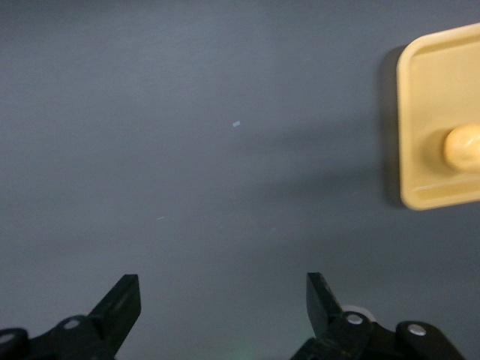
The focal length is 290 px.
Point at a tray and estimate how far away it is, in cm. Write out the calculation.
Pixel: (435, 83)
Edges: (438, 32), (438, 206)
Span in pixels = 206 − 32 = 174 px
Real span ≈ 26.2 cm
Distance = focal length × real span / span in pixels = 290 × 26.2 / 174 = 43.7 cm
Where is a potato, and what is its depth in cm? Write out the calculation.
Pixel: (463, 147)
Edges: (461, 126), (461, 171)
Span in pixels = 171 − 126 = 45 px
Real span ≈ 6.8 cm
Distance = focal length × real span / span in pixels = 290 × 6.8 / 45 = 43.8 cm
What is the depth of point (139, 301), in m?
0.15
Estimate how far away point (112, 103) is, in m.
0.46
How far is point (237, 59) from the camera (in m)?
0.43
